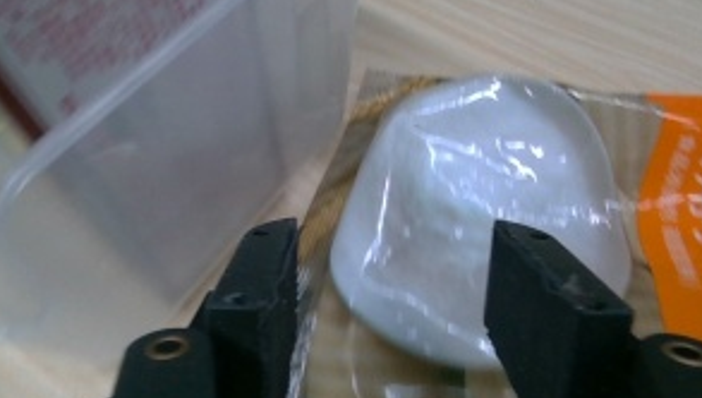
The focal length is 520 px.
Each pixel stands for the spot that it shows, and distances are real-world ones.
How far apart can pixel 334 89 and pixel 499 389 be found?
10.6 centimetres

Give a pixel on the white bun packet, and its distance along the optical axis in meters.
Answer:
(470,231), 0.142 meters

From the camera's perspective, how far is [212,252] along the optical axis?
0.15m

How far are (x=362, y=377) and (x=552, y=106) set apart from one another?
92 millimetres

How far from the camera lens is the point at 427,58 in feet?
0.72

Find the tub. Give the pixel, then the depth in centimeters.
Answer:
(195, 113), 11.3 centimeters

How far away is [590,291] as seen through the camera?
0.07 meters

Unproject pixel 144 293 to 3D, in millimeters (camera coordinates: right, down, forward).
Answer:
(-54, 25, 135)

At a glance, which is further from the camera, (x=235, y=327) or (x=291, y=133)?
(x=291, y=133)

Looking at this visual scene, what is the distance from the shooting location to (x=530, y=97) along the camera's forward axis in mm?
151

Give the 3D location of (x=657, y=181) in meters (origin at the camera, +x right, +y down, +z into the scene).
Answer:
(0.089, -0.005, 0.152)

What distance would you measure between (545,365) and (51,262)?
0.09m

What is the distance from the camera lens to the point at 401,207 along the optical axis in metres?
0.14

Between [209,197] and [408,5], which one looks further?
[408,5]

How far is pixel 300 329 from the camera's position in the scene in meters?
0.14

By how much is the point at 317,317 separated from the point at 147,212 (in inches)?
1.99

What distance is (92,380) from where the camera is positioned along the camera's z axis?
14.9 centimetres

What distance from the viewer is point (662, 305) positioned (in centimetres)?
12.7

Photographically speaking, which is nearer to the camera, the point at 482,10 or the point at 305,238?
the point at 305,238
